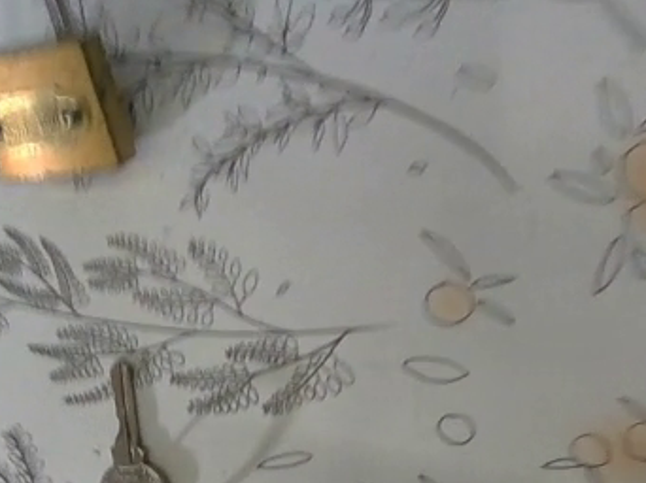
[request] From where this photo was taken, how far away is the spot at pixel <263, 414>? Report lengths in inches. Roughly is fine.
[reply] Approx. 6 in.
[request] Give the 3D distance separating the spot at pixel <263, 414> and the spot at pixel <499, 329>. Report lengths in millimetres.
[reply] Approx. 48 mm.
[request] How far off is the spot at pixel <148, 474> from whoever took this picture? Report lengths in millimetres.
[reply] Approx. 146 mm.
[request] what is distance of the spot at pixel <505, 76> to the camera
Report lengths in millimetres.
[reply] Approx. 135 mm.
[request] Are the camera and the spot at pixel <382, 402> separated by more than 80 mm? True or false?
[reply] True.
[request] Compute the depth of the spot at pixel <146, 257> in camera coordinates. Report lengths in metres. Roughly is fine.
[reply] Approx. 0.15 m.
